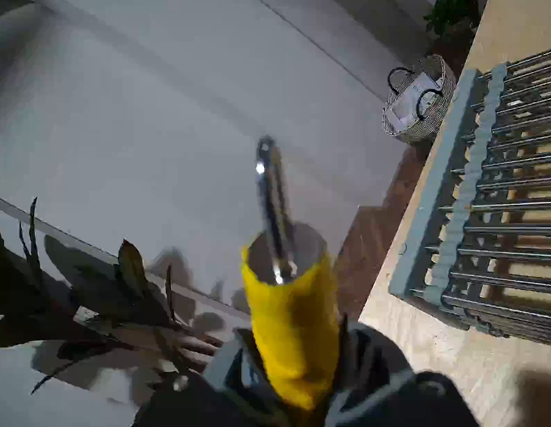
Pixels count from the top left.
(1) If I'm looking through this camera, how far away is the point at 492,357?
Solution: Roughly 22.6 cm.
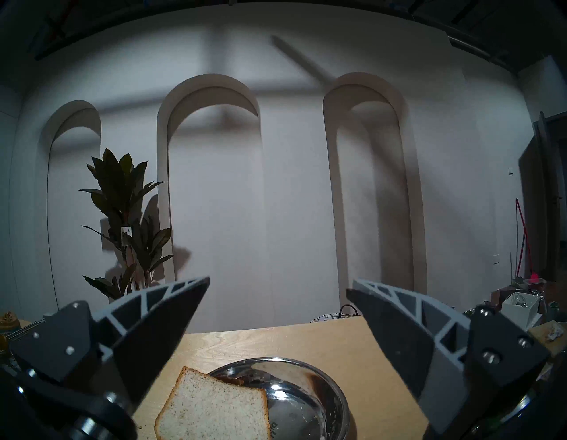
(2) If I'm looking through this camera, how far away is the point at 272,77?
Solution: Roughly 161.2 cm.
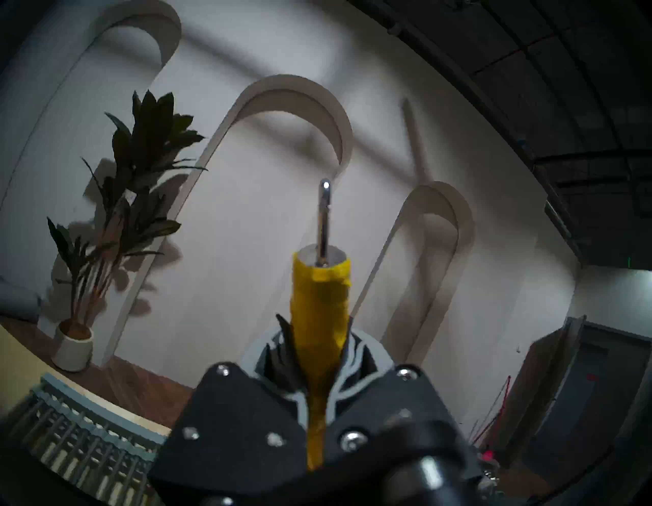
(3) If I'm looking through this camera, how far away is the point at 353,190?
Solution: Roughly 163.6 cm.
